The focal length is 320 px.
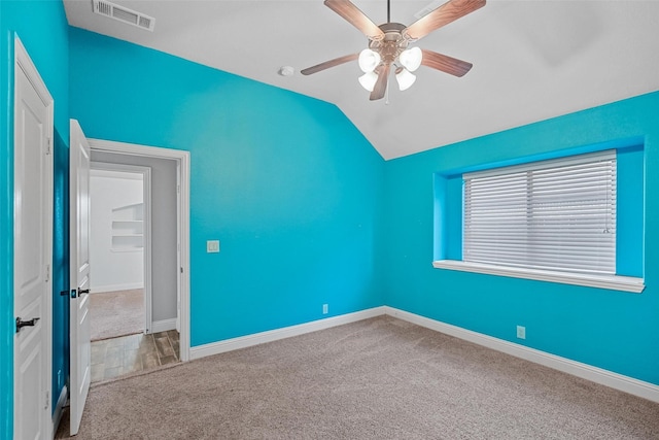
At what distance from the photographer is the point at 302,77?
11.5 ft

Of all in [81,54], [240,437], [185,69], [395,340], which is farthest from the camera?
[395,340]

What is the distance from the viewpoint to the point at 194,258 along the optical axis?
10.4 ft

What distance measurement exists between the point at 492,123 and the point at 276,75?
2373mm

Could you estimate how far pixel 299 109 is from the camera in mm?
3895

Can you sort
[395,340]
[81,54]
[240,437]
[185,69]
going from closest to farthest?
[240,437], [81,54], [185,69], [395,340]

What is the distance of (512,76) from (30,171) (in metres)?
3.50

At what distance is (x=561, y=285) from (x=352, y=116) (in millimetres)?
3075

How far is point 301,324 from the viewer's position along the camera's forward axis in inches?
153

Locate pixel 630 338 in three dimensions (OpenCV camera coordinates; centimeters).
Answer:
(243, 95, 254)

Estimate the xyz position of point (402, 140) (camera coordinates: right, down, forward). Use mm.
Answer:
(976, -1066, 4242)

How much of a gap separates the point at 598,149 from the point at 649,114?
462 mm

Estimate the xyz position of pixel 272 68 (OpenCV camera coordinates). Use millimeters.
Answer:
(-597, -1580, 3293)

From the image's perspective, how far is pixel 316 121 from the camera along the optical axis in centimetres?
405

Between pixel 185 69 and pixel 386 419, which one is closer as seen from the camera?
pixel 386 419

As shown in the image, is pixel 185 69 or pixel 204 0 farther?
pixel 185 69

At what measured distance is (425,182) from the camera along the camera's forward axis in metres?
4.18

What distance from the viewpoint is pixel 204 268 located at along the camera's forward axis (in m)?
3.23

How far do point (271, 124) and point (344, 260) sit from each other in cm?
199

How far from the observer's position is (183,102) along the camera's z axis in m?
3.12

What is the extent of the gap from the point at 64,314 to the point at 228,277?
1.35 meters

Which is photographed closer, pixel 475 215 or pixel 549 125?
pixel 549 125

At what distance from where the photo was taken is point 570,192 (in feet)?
10.2
